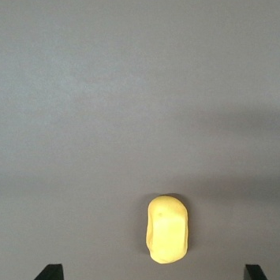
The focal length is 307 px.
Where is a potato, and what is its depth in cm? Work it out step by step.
Pixel: (169, 229)
Edges: (167, 195), (167, 263)
Size in the image = 263 - 195 = 68 px
Physical size ≈ 9.0 cm
Depth = focal length × physical size / size in the image = 307 × 9.0 / 68 = 40.6 cm
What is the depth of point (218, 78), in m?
0.386
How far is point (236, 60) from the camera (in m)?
0.380
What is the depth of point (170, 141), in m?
0.406
